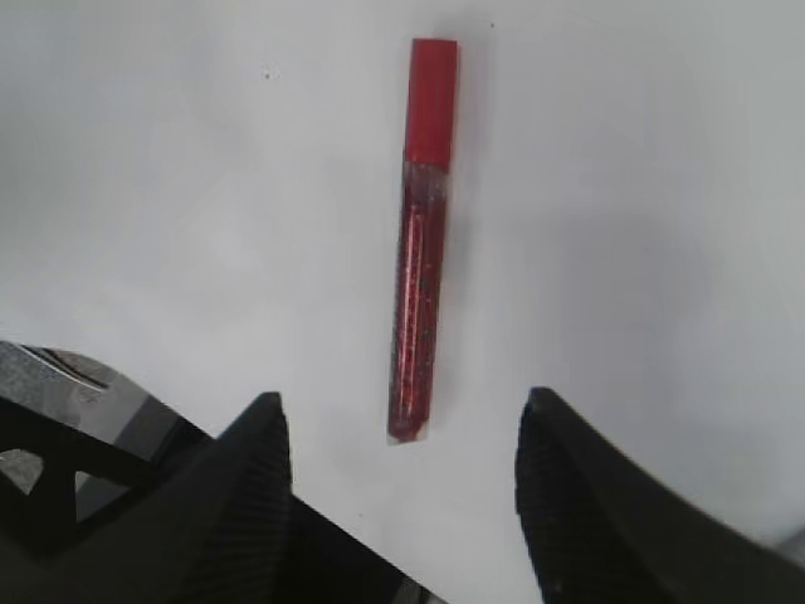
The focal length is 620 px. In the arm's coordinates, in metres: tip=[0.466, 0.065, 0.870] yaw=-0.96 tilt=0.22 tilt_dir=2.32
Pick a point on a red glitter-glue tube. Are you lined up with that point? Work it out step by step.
Red glitter-glue tube: at (434, 57)
Where the gripper would land: (446, 260)
Offset right in the image ~ -0.006 m
Offset up in the image ~ 0.056 m
Image right, in the arm's axes = (cos(yaw), sin(yaw)) = (cos(-0.96), sin(-0.96)) = (0.574, -0.819)
Image up, in the arm's axes = (-sin(yaw), cos(yaw)) = (0.819, 0.574)
Move = offset right * image right + offset up * image up = -0.006 * (0.574, -0.819) + 0.056 * (0.819, 0.574) = (0.042, 0.037) m
New position = tip + move = (0.466, 0.065) + (0.042, 0.037) = (0.508, 0.102) m
Length of the move = sqrt(0.042**2 + 0.037**2) = 0.056 m
Lined up (within 0.02 m)? 0.056 >= 0.02, so no
